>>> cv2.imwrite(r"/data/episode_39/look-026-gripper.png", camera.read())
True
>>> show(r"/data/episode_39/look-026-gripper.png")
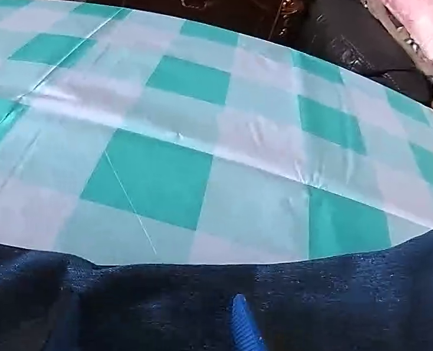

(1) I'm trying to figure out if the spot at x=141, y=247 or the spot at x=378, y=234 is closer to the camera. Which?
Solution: spot at x=141, y=247
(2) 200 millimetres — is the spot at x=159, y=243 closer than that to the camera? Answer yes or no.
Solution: Yes
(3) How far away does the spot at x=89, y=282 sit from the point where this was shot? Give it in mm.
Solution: 116
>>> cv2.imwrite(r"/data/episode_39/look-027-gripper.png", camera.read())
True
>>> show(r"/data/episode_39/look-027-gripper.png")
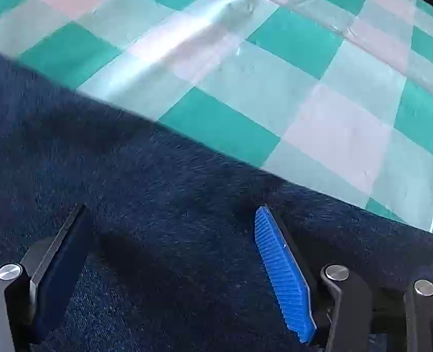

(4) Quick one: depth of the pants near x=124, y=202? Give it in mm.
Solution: 133
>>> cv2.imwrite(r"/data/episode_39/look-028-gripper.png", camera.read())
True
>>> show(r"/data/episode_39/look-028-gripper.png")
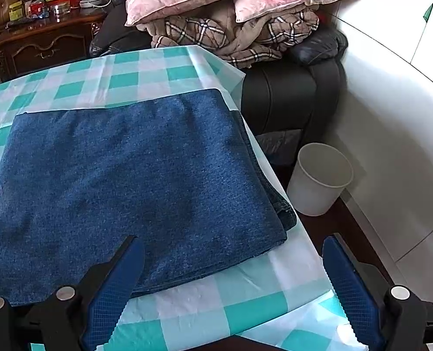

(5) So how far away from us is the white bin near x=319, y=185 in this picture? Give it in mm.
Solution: 932
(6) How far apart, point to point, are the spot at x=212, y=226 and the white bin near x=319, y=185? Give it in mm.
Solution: 789
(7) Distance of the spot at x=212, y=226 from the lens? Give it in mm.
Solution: 238
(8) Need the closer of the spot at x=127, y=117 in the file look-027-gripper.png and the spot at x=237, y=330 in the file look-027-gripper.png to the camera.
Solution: spot at x=237, y=330 in the file look-027-gripper.png
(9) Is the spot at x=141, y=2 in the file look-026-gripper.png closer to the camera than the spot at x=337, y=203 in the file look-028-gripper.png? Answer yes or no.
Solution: Yes
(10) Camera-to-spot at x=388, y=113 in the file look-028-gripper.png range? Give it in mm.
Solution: 773
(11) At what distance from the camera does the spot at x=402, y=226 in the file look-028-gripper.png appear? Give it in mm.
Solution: 796
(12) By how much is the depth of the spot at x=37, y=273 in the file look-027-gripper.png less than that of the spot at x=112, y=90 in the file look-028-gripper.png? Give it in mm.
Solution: 376
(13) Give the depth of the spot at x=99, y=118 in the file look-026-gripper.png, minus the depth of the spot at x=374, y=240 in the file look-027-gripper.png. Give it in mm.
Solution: 75
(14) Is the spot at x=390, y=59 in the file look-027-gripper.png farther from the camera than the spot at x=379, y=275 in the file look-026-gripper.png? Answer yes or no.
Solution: Yes
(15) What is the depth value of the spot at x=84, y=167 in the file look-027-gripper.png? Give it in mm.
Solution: 138
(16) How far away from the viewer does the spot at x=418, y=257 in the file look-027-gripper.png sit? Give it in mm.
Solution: 130
